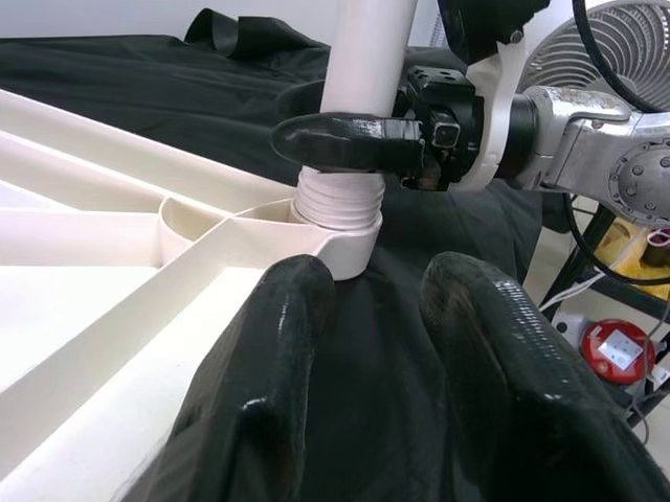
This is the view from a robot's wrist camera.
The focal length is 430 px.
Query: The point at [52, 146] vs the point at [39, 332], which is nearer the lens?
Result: the point at [39, 332]
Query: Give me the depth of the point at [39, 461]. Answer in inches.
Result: 4.9 inches
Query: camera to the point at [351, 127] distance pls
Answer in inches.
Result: 7.5 inches
